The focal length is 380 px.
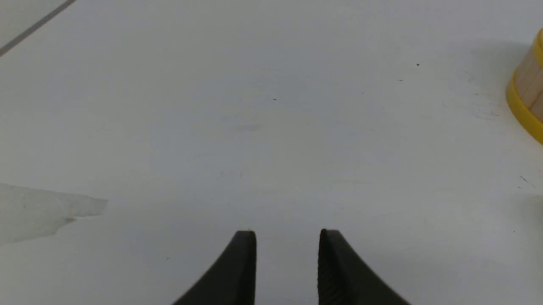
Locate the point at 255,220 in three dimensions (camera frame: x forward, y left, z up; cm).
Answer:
(25.8, 1.2, -4.3)

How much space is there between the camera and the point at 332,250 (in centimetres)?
9.9

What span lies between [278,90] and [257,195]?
13.5 cm

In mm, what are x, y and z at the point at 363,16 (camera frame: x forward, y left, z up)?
(515, -121, 189)

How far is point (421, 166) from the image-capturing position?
0.311 m

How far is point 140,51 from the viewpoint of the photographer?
0.402 meters

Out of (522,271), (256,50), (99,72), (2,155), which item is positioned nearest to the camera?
(522,271)

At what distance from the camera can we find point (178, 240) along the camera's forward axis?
0.241 metres

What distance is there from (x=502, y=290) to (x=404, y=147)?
0.131 meters

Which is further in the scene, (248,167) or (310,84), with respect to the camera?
(310,84)

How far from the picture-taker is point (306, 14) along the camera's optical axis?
0.506 metres

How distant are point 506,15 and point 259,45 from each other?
390mm

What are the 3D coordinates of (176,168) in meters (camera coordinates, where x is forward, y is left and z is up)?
(0.286, 0.072, -0.009)

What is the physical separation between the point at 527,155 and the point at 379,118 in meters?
0.128

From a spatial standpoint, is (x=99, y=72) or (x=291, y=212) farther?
(x=99, y=72)

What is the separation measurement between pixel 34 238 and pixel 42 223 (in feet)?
0.035

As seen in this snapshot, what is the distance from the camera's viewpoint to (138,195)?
264 mm

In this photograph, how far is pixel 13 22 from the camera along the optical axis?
42.2 centimetres

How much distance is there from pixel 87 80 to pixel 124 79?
3.2cm

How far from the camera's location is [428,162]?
315mm

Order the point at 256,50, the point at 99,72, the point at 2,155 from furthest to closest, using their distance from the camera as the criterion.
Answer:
1. the point at 256,50
2. the point at 99,72
3. the point at 2,155

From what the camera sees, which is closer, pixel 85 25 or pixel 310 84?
pixel 310 84

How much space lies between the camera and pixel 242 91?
366 mm
